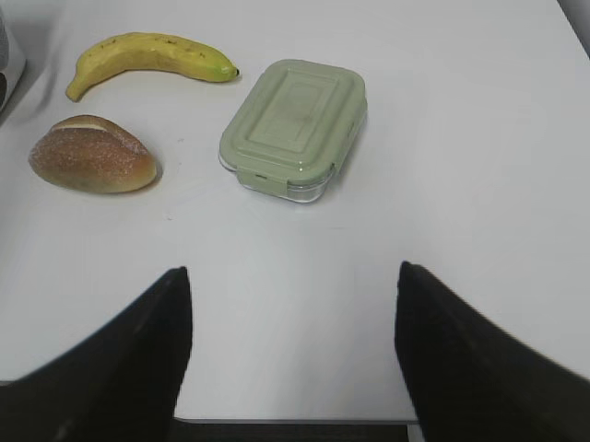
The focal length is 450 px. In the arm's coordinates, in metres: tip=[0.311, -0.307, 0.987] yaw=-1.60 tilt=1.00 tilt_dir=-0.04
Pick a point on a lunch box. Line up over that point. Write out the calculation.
Lunch box: at (295, 127)
Where the gripper would land: (285, 422)
Error right in the image ≈ 0.010 m
Error up in the image ≈ 0.220 m
Image right, in the arm's axes = (cos(yaw), sin(yaw)) = (cos(-1.60), sin(-1.60)) = (-0.029, -1.000)
Image up, in the arm's axes = (-sin(yaw), cos(yaw)) = (1.000, -0.029)
Move = error right * image right + error up * image up = 0.010 * (-0.029, -1.000) + 0.220 * (1.000, -0.029) = (0.220, -0.016) m
Goal = tip + move = (0.311, -0.307) + (0.220, -0.016) = (0.531, -0.323) m
Length of the move = sqrt(0.220^2 + (-0.016)^2) = 0.221 m
Lined up before the move (within 0.02 m)? 0.221 >= 0.02, so no
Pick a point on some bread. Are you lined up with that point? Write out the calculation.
Bread: at (90, 155)
Where the gripper would land: (285, 422)
Error right in the image ≈ -0.166 m
Error up in the image ≈ 0.207 m
Image right, in the arm's axes = (cos(yaw), sin(yaw)) = (cos(-1.60), sin(-1.60)) = (-0.029, -1.000)
Image up, in the arm's axes = (-sin(yaw), cos(yaw)) = (1.000, -0.029)
Move = error right * image right + error up * image up = -0.166 * (-0.029, -1.000) + 0.207 * (1.000, -0.029) = (0.212, 0.160) m
Goal = tip + move = (0.311, -0.307) + (0.212, 0.160) = (0.523, -0.147) m
Length of the move = sqrt(0.212^2 + 0.160^2) = 0.266 m
Lined up (within 0.02 m)? 0.266 >= 0.02, so no
